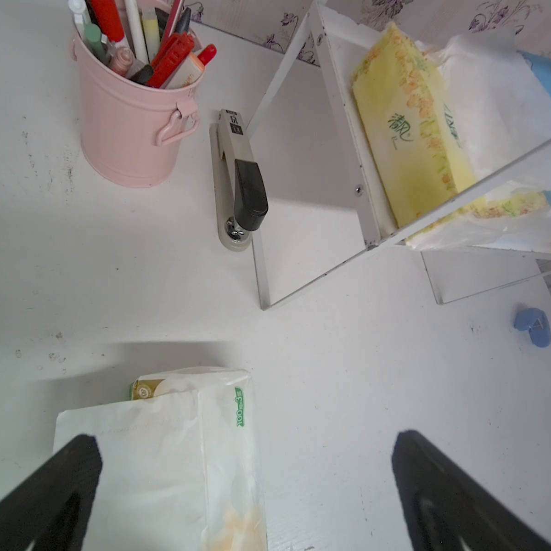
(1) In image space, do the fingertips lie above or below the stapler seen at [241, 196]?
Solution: below
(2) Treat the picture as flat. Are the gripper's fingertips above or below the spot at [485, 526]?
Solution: above
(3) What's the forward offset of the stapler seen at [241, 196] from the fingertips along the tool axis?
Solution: 22.8cm
